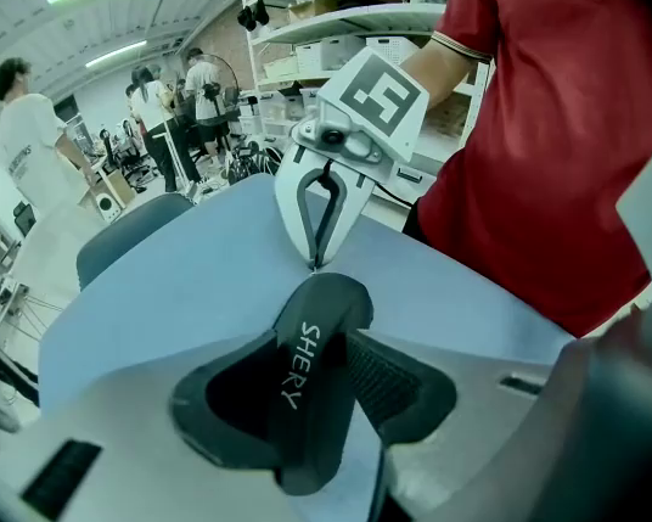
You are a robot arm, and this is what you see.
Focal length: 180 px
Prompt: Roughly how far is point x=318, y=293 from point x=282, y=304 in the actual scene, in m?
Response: 0.081 m.

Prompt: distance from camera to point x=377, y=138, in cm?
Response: 13.1 cm.

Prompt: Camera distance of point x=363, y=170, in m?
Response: 0.160 m.

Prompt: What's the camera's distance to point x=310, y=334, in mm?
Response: 109 mm.

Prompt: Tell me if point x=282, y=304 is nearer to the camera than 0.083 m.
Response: No.

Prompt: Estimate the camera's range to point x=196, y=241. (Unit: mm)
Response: 238 mm.

